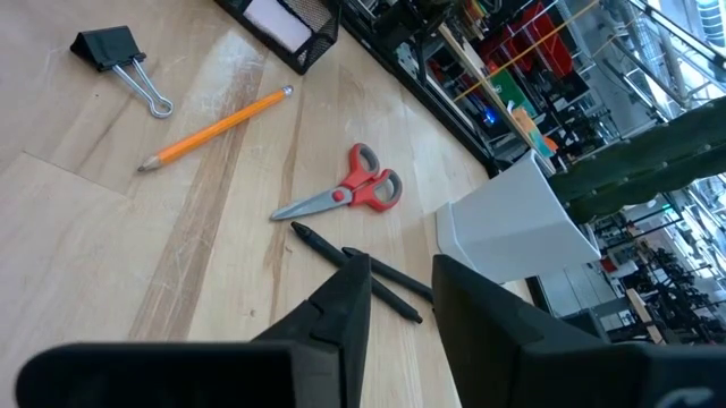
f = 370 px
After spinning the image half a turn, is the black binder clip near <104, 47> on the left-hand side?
no
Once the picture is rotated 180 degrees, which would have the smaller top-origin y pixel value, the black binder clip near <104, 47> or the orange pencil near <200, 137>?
the orange pencil
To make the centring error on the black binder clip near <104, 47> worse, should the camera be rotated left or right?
right
